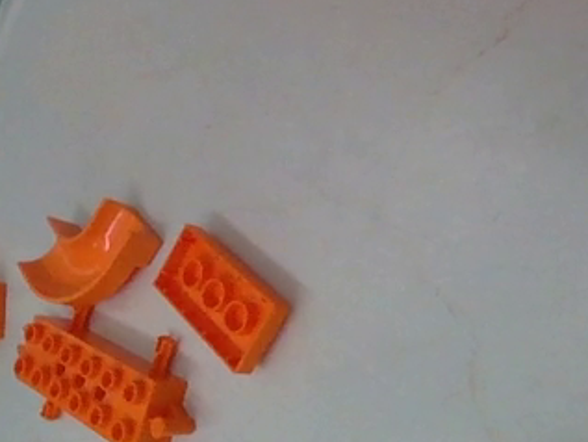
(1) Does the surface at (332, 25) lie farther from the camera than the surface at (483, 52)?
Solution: yep
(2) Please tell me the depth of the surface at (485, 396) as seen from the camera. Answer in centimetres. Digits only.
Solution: 23.6
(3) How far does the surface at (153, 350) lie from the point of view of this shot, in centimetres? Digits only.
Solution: 33.2
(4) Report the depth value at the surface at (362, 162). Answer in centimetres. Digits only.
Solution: 28.3
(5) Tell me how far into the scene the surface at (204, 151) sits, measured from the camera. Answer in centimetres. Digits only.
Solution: 33.9
